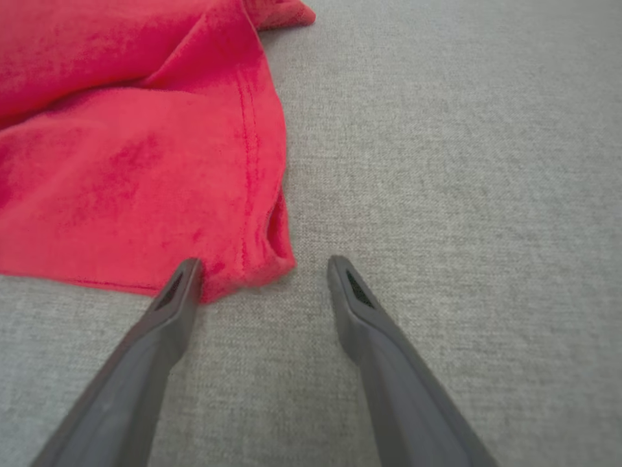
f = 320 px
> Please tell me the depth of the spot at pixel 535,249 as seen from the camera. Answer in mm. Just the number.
109
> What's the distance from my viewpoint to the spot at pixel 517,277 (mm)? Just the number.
103
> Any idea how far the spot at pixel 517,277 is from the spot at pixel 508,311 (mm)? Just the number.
12
